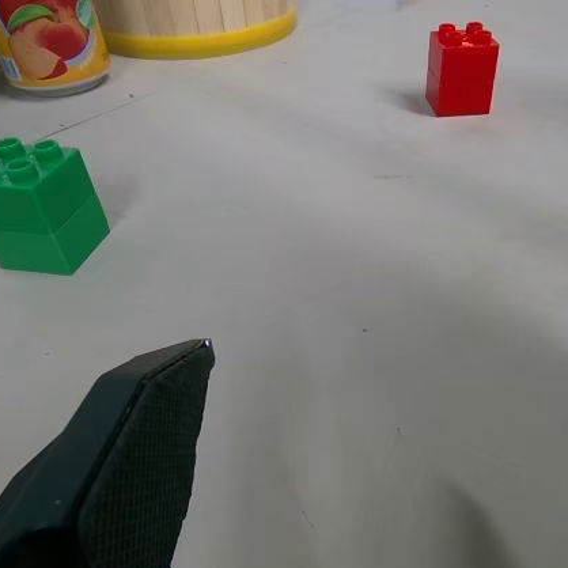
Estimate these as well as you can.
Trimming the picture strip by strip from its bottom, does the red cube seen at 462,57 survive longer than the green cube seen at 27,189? yes
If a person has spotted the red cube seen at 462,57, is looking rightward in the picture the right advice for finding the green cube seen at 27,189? no
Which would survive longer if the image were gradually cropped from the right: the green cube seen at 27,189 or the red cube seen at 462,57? the green cube
